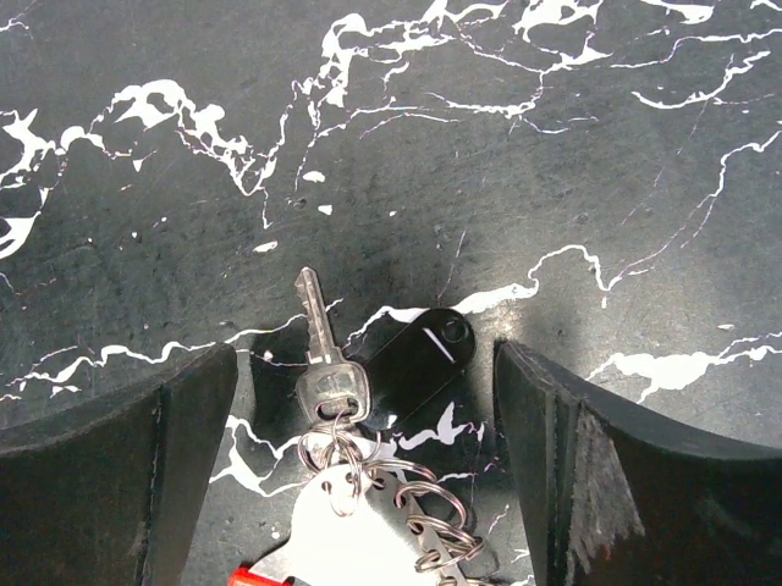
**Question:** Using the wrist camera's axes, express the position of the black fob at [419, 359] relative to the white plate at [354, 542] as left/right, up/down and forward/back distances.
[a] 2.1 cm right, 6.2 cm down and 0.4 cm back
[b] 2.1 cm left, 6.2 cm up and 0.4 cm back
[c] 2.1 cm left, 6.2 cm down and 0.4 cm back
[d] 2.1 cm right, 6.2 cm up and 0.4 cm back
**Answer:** [d]

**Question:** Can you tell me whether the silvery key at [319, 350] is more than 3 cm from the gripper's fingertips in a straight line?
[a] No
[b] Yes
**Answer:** [a]

